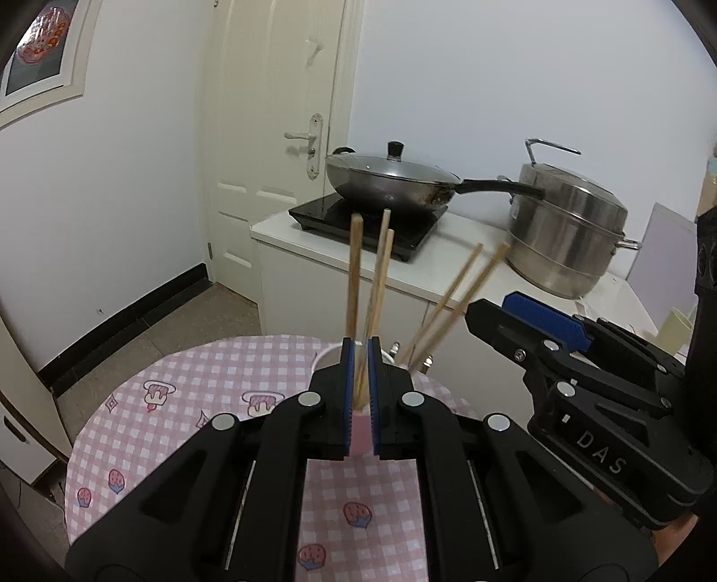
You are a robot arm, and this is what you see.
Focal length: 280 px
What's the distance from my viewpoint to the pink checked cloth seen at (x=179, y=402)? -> I'd estimate 10.4 inches.
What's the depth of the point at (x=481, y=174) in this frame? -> Depth: 28.7 inches.
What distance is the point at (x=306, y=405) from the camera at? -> That's 3.0 inches.
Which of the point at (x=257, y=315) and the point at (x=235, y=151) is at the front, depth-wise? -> It looks like the point at (x=235, y=151) is nearer.
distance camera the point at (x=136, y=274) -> Roughly 45.4 inches.
